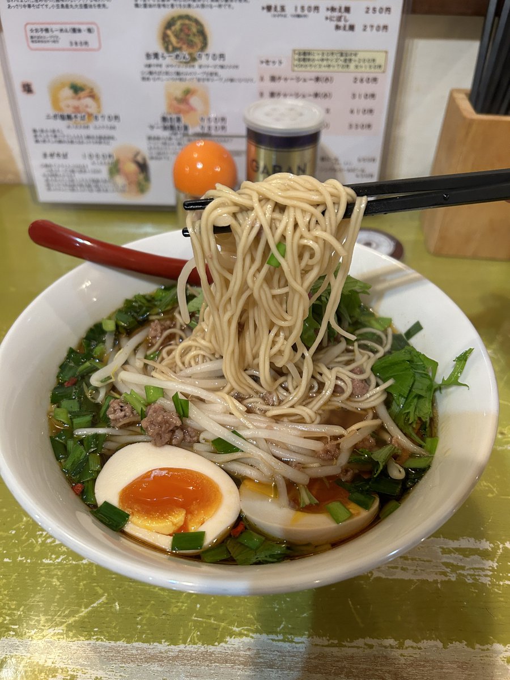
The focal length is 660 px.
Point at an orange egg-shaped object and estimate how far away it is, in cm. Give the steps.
Pixel: (203, 168)
Edge pixels: (173, 173), (234, 162)
Size in pixels = √((234 − 173)² + (173 − 162)²) = 62 px
True size ≈ 3.8 cm
Depth = focal length × true size ÷ size in pixels = 660 × 3.8 ÷ 62 = 40.5 cm
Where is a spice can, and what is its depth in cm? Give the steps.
Pixel: (282, 137)
Edge pixels: (247, 178), (311, 102)
Size in pixels = √((311 − 247)² + (178 − 102)²) = 99 px
True size ≈ 6.1 cm
Depth = focal length × true size ÷ size in pixels = 660 × 6.1 ÷ 99 = 40.7 cm
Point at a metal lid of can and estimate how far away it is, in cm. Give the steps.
Pixel: (284, 117)
Edge pixels: (243, 116), (323, 118)
Size in pixels = √((323 − 243)² + (118 − 116)²) = 80 px
True size ≈ 4.9 cm
Depth = focal length × true size ÷ size in pixels = 660 × 4.9 ÷ 80 = 40.4 cm
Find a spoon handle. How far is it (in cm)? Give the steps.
Pixel: (106, 252)
Edge pixels: (28, 230), (198, 278)
Size in pixels = √((198 − 28)² + (278 − 230)²) = 177 px
True size ≈ 9.5 cm
Depth = focal length × true size ÷ size in pixels = 660 × 9.5 ÷ 177 = 35.4 cm
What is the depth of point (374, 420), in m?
0.324
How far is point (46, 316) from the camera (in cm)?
32.9
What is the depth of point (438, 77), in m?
0.440
